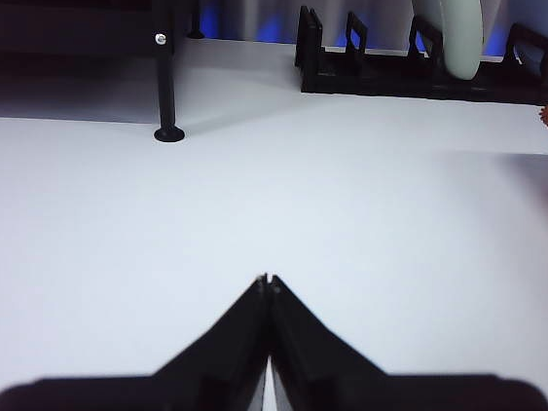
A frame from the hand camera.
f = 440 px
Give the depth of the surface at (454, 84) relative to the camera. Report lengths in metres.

0.563

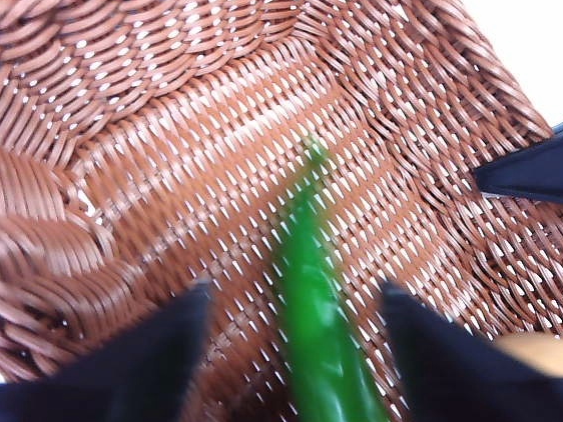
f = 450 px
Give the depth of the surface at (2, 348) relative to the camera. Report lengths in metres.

0.131

